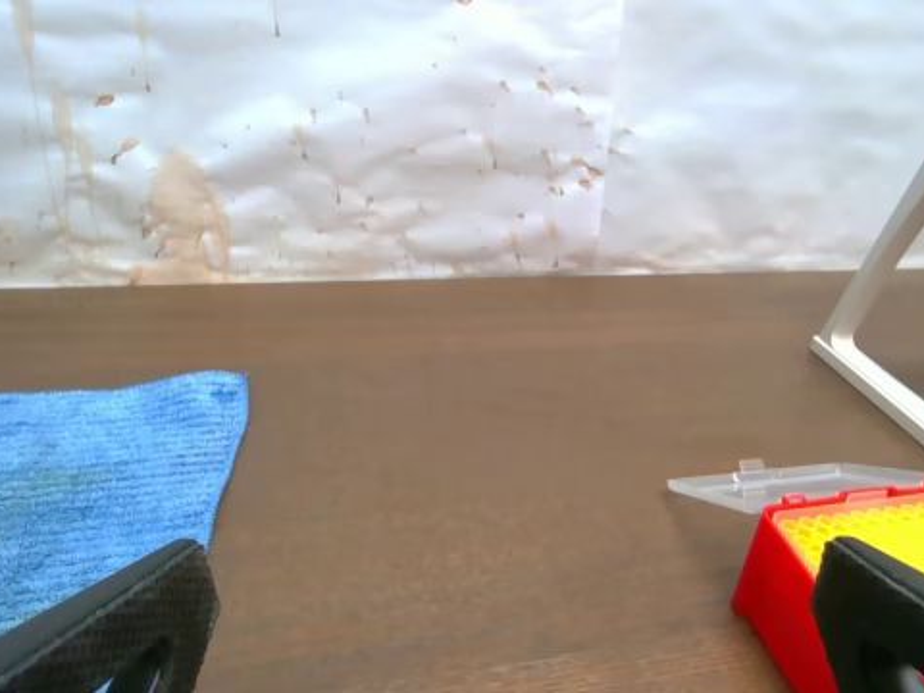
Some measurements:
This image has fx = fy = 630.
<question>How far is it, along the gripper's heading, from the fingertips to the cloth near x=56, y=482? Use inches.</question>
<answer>7.1 in</answer>
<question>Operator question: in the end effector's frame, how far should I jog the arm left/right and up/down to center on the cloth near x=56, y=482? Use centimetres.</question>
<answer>left: 25.4 cm, down: 14.0 cm</answer>
